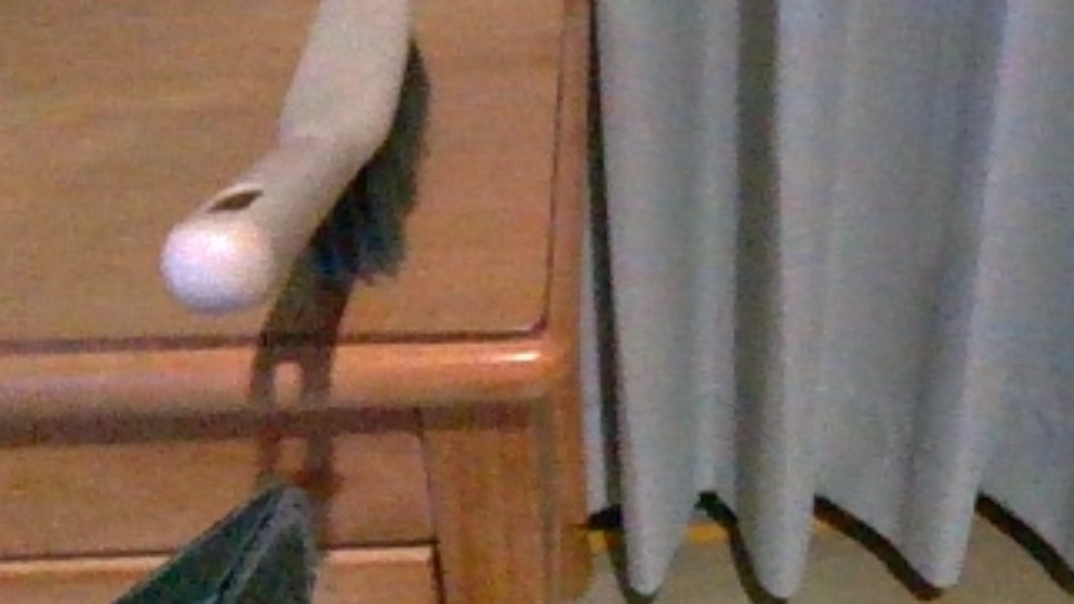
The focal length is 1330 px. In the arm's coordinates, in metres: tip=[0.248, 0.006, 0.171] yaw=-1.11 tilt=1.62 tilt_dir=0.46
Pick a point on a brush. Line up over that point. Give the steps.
Brush: pixel (328, 191)
Spot straight below the gripper: below the picture
Offset right in the picture ≈ -0.134 m
Offset up in the picture ≈ 0.282 m
Picture right, in the arm's axes = (cos(yaw), sin(yaw)) = (cos(-1.11), sin(-1.11)) = (0.445, -0.896)
Picture up, in the arm's axes = (-sin(yaw), cos(yaw)) = (0.896, 0.445)
Move = offset right × picture right + offset up × picture up = -0.134 × (0.445, -0.896) + 0.282 × (0.896, 0.445) = (0.193, 0.246) m
Goal = tip + move = (0.248, 0.006) + (0.193, 0.246) = (0.441, 0.252) m
Length of the move = √(0.193² + 0.246²) = 0.313 m
Lined up before the move (within 0.02 m)? 0.313 ≥ 0.02, so no
